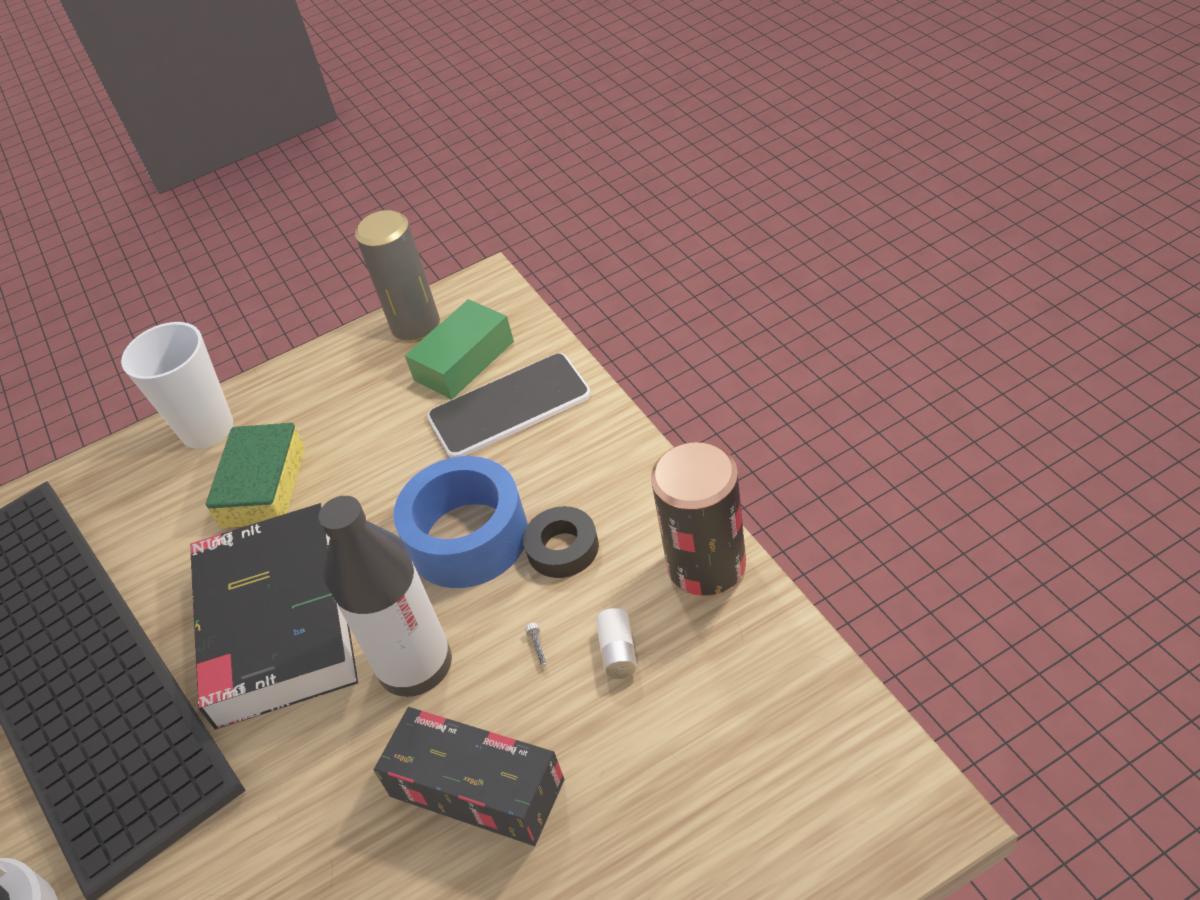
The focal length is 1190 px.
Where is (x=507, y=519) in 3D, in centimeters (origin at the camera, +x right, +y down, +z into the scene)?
(-7.7, 5.8, 99.5)

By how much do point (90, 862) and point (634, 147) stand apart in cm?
199.2

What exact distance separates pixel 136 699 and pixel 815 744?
0.543 meters

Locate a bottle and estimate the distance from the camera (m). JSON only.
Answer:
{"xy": [383, 600], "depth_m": 0.857}

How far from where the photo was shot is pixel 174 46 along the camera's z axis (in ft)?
8.321

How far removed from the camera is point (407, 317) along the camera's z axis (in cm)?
121.0

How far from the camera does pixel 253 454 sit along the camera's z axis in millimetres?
1110

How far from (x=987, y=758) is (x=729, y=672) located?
2.494ft

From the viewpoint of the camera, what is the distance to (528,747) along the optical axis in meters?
0.853

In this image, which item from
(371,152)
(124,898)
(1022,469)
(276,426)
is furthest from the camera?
(371,152)

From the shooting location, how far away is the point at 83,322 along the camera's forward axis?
8.008 ft

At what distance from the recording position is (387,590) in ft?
2.800

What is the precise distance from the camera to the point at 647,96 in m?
2.691

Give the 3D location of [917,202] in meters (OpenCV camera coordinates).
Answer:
(0.613, -0.478, 2.297)

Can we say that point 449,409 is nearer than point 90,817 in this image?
No

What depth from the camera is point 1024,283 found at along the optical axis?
2.103 metres

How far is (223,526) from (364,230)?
1.025 feet

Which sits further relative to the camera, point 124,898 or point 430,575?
point 430,575
